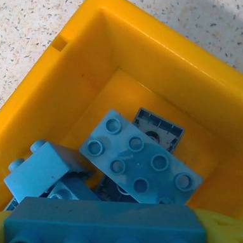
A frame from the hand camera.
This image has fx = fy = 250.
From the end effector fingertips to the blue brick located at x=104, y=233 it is 23 millimetres.
